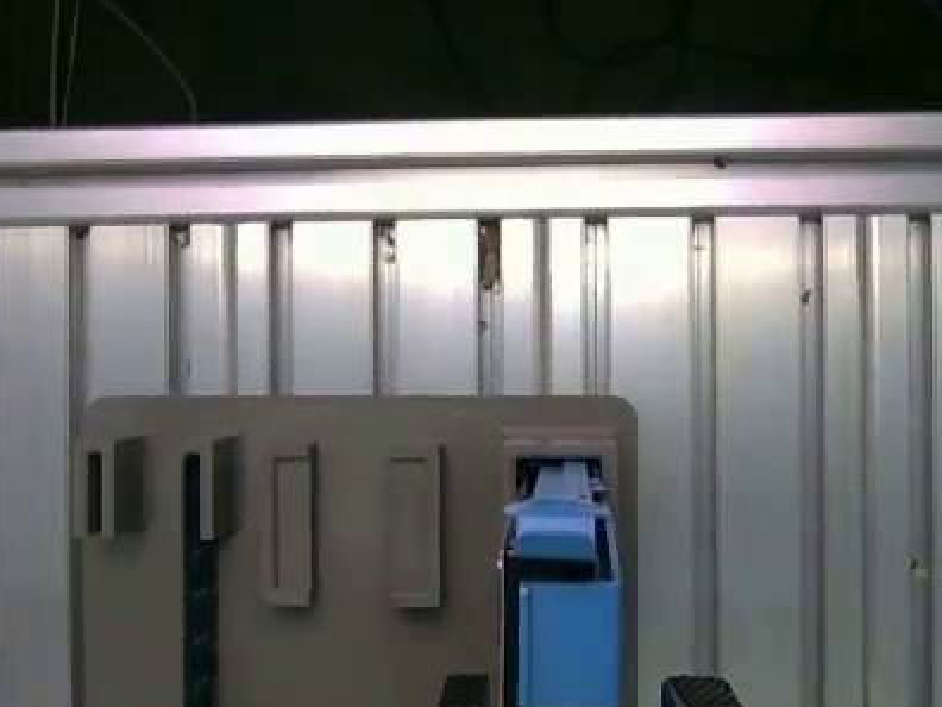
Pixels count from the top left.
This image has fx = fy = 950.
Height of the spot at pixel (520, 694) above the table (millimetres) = 161
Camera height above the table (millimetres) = 354
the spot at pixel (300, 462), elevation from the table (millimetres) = 17
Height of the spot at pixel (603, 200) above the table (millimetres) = 0
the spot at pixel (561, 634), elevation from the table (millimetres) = 160
